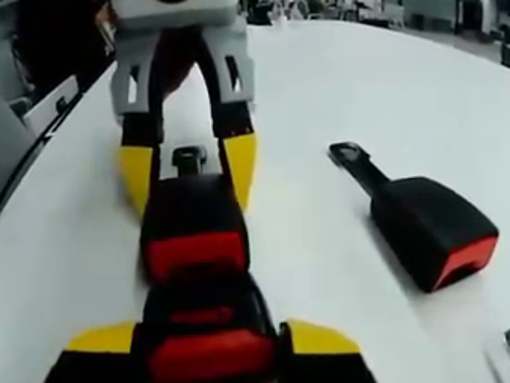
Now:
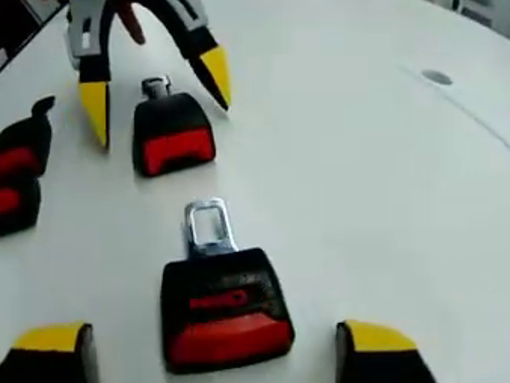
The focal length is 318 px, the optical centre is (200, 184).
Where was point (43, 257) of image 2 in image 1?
out of view
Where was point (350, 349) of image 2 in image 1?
on the gripper
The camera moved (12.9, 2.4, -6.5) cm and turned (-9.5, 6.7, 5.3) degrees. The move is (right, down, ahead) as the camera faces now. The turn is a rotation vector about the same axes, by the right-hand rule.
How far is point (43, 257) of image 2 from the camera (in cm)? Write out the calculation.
Match in image 1: out of view, so can't triangulate
Depth by eye ≈ 17.0 cm
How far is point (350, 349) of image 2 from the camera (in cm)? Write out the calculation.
Match in image 1: it moves with the camera, so can't triangulate
Depth by eye ≈ 8.1 cm
